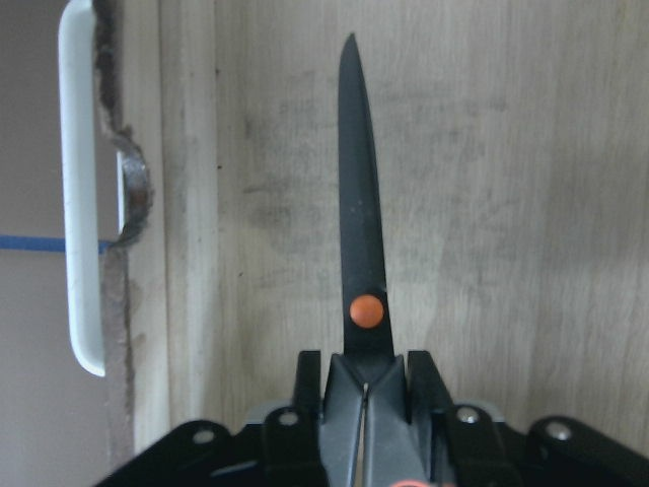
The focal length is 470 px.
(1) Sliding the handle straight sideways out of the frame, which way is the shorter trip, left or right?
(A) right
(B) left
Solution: B
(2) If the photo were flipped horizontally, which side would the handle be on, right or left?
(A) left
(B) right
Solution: B
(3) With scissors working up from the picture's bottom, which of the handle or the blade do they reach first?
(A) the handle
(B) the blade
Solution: B
